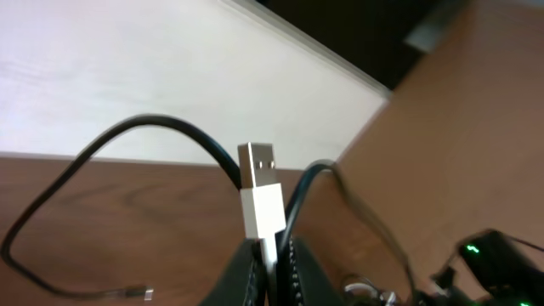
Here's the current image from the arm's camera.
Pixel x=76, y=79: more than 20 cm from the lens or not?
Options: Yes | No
Yes
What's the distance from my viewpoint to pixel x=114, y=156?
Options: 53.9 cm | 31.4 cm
53.9 cm
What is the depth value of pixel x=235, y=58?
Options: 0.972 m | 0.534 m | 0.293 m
0.534 m
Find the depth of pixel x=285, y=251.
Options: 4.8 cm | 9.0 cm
9.0 cm
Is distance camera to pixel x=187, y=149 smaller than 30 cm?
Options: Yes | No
No
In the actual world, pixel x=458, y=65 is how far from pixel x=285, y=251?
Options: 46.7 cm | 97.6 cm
97.6 cm
